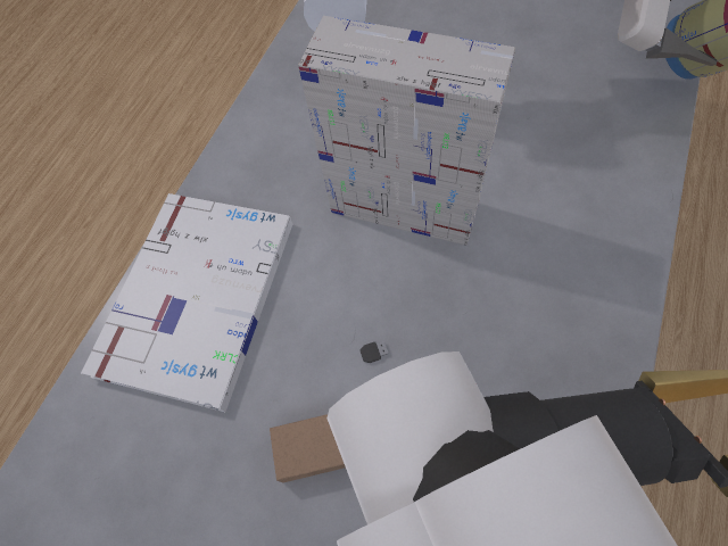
(1) The jar at (703, 36) — depth? Answer in m. Roughly is fine. Digits only.
Solution: 0.58
(2) Depth to the book at (191, 302), please. Answer in m. Roughly is fine. Digits only.
Solution: 0.56
(3) Guess how far the plug at (373, 352) is from the lens. Answer in m. Roughly is fine. Digits only.
Solution: 0.53
(4) For this image, determine the depth of pixel (435, 63). Answer in m. Roughly is fine. Digits only.
Solution: 0.41
(5) Estimate, in the real 3D scene, the distance from the plug at (373, 352) to pixel (89, 141). Answer in m. Roughly is fine. Digits only.
Solution: 1.61
(6) Estimate the depth separation of pixel (176, 304) relative to pixel (327, 429). Answer in m. Roughly is fine. Digits only.
Solution: 0.08
(7) Estimate the camera's range to the box at (404, 123). Answer in m. Roughly is fine. Digits only.
Solution: 0.44
